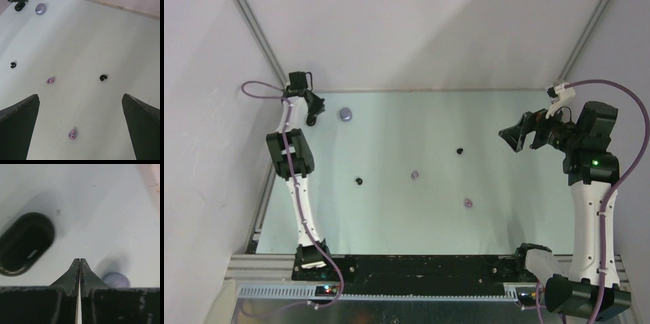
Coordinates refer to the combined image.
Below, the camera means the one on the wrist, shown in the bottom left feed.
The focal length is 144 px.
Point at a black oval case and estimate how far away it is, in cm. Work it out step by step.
Position in the image: (22, 244)
Edges: (7, 230), (37, 259)
Size in the image = √((37 - 7)² + (259 - 230)²) = 42 px
Real size ≈ 3.8 cm
Depth = focal length × real size / size in the image = 144 × 3.8 / 42 = 13.0 cm
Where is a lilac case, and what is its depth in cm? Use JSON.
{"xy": [116, 279], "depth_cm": 19.5}
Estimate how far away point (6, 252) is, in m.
0.124
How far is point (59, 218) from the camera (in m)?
0.153
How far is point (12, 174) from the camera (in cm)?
12.3
